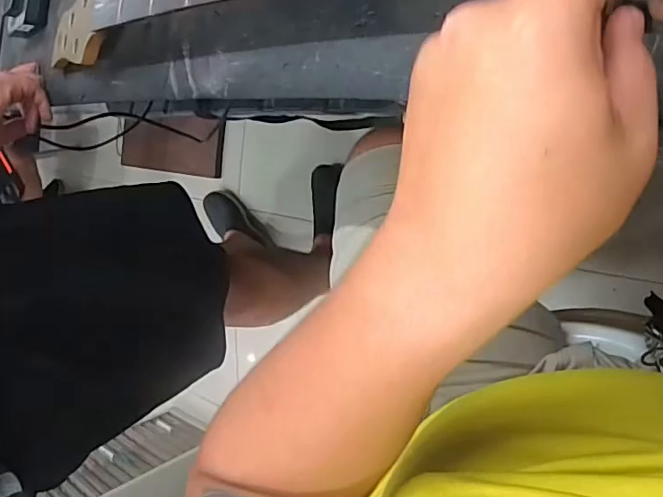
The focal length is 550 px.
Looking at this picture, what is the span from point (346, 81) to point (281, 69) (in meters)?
0.052

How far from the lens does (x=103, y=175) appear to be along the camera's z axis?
1.857 m

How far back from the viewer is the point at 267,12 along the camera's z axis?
1.125 feet

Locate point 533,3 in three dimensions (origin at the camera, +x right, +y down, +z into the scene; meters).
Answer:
(0.055, -0.072, 0.141)

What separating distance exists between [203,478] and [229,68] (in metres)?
0.265

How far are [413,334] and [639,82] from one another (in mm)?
121

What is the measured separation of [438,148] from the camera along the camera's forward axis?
0.176 m

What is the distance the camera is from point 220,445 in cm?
29.9

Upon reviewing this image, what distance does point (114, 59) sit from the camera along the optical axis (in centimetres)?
46.8

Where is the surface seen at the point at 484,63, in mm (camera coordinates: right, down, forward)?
(43, -55, 153)

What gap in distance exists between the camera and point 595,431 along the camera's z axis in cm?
30.3

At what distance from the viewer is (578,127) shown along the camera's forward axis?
0.144 meters

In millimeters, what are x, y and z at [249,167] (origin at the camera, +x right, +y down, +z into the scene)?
(-218, -203, 1416)

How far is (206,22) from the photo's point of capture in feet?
1.239

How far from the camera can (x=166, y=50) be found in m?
0.408
